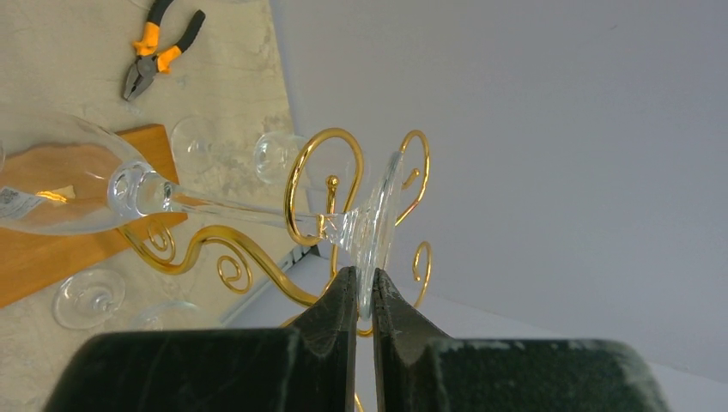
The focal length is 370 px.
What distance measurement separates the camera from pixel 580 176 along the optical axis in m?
0.45

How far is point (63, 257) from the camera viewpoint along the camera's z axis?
1.161 feet

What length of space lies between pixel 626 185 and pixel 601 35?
0.560ft

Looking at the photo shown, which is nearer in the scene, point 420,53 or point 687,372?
point 420,53

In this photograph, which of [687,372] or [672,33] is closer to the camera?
[672,33]

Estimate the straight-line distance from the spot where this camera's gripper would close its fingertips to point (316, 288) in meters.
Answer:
0.60

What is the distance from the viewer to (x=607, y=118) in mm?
404

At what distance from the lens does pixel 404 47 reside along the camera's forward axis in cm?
48.4

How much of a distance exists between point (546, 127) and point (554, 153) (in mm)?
34

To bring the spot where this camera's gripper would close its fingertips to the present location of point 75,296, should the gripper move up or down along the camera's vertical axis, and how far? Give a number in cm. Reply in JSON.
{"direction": "down", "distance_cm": 6.3}

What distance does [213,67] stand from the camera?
0.48 m

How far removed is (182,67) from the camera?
441 mm

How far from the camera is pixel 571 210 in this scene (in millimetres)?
477

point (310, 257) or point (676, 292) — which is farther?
point (310, 257)

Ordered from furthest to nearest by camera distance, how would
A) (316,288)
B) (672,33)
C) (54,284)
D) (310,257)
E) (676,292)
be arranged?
(310,257) > (316,288) > (676,292) > (54,284) > (672,33)

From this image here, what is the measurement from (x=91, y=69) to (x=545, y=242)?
57.1 centimetres

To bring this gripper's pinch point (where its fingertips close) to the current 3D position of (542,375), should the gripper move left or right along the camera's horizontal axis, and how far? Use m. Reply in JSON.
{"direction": "right", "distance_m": 0.016}

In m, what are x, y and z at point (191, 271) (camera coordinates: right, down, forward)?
(-0.248, 0.083, 0.511)

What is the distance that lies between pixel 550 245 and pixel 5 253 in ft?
1.96

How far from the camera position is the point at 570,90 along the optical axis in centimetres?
41.0

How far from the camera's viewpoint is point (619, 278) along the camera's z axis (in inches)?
19.30

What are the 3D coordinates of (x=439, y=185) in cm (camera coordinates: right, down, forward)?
(10.3, -3.8, 56.0)

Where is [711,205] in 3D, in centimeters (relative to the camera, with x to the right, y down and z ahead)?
(36.5, -0.6, 39.5)

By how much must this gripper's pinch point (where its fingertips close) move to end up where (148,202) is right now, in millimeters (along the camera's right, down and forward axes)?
(-102, -30, 24)

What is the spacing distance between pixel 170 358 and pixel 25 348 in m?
0.47

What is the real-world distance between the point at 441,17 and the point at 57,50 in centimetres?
39.5

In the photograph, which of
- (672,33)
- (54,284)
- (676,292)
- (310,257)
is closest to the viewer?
(672,33)
